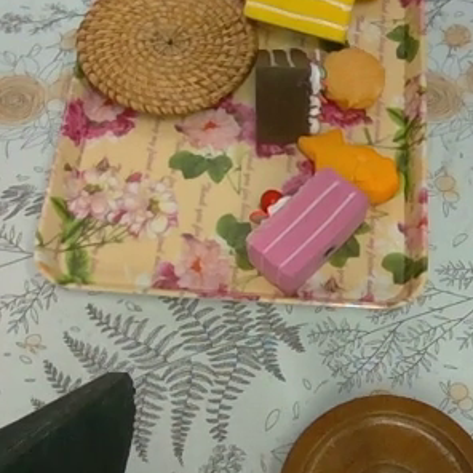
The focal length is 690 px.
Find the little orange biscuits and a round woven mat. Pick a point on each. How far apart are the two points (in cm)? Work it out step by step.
Little orange biscuits: at (352, 79), depth ≈ 42.3 cm
Round woven mat: at (163, 45), depth ≈ 42.2 cm
Gap across the image ≈ 11.7 cm
Depth gap = 42.3 − 42.2 = 0.1 cm
Distance = √(gap across the image² + depth gap²) = √(11.7² + 0.1²) = 11.7 cm
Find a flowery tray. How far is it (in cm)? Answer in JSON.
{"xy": [127, 237], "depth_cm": 38.9}
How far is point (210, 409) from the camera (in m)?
0.36
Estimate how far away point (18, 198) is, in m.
0.40
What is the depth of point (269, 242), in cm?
36.3
